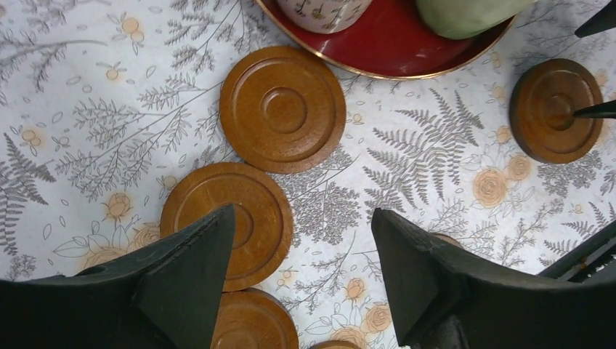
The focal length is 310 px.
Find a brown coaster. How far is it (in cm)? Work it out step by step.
Location: (283, 105)
Endpoints: (282, 46), (282, 172)
Apparent size = 172 - 46 = 126 px
True size ≈ 10.7 cm
Depth = focal length * true size / apparent size = 310 * 10.7 / 126 = 26.3 cm
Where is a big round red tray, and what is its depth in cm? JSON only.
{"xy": [388, 47], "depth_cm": 29.0}
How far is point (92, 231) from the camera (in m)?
0.252
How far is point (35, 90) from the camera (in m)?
0.241
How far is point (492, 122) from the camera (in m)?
0.320
